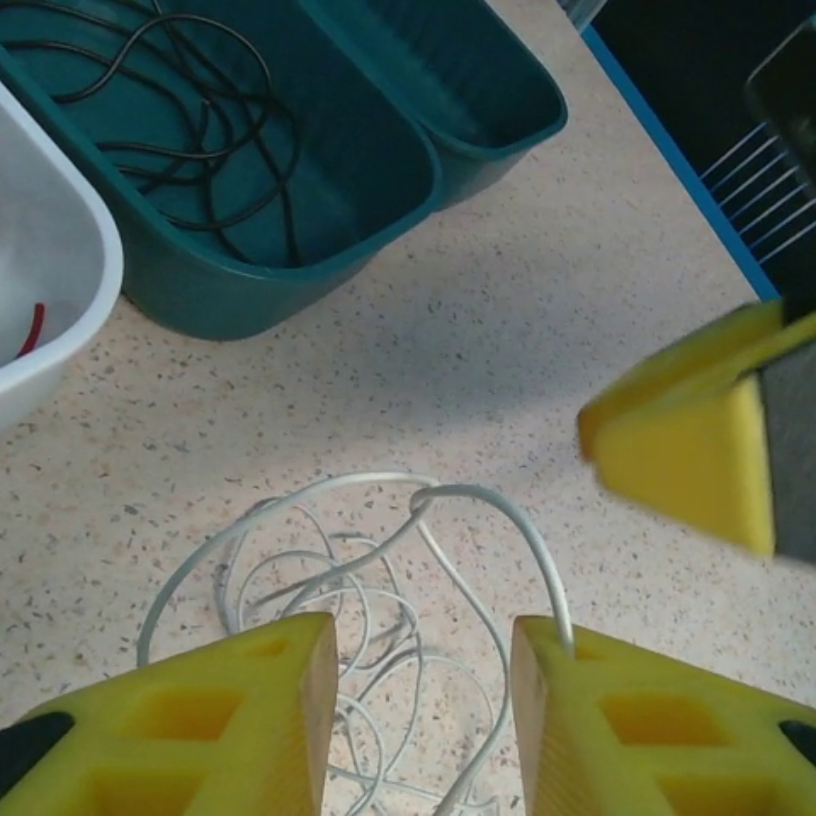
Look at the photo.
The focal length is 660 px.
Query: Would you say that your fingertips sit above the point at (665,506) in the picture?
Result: No.
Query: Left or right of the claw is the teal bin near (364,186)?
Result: Left, as far as I can tell.
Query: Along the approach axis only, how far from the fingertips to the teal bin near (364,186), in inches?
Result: 11.7 inches or so.
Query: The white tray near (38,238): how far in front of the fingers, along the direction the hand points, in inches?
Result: About 6.4 inches.
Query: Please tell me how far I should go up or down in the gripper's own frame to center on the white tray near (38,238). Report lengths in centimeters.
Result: Go 2.0 centimeters up.
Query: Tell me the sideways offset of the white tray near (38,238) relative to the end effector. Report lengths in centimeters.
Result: Close to 13.7 centimeters to the left.
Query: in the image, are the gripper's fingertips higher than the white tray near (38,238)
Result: No.
